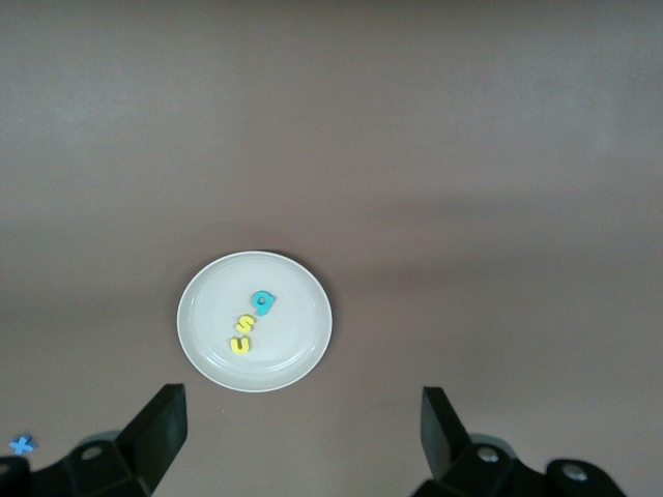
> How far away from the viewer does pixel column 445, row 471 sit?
110 millimetres.
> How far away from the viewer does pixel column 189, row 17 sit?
448 millimetres.
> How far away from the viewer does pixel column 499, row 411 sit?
614 millimetres.
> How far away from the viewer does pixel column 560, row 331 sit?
588 millimetres.
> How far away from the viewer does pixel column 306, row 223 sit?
516 millimetres.
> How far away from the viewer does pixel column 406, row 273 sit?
545 millimetres.
